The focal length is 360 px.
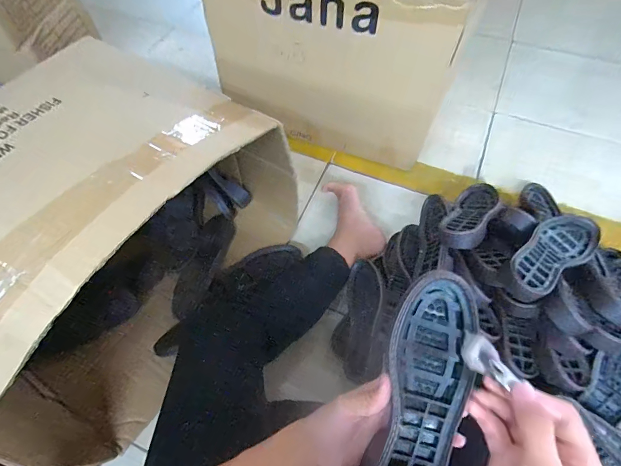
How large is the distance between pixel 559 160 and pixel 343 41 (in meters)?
0.75

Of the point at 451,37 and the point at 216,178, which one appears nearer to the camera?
the point at 451,37

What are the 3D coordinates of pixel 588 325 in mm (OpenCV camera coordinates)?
(427, 143, 571)

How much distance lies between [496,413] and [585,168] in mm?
1038

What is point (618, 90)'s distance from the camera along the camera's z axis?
1215 mm

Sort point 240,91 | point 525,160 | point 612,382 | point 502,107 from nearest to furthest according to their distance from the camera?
point 612,382 < point 240,91 < point 525,160 < point 502,107

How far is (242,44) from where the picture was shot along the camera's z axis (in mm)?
848

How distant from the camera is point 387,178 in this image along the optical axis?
1006mm

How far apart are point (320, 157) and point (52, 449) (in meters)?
0.88

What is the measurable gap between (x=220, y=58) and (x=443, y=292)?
2.642 feet

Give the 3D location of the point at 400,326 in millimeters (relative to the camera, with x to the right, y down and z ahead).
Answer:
(87, 91, 355)

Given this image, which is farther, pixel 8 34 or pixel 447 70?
pixel 8 34

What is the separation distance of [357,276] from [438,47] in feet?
1.60

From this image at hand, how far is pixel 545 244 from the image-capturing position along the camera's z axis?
662 millimetres

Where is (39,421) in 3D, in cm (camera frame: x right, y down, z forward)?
(-42.1, 29.2, 54.6)

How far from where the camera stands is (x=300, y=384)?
901 millimetres

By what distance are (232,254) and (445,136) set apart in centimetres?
72.2

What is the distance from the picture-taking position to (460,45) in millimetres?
707

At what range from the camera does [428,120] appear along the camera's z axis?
86.0 centimetres

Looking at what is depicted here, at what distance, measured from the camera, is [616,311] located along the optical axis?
60.4 cm

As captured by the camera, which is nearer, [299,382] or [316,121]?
[299,382]

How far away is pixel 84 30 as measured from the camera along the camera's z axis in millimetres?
1056

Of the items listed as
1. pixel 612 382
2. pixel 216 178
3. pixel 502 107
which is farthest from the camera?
pixel 502 107
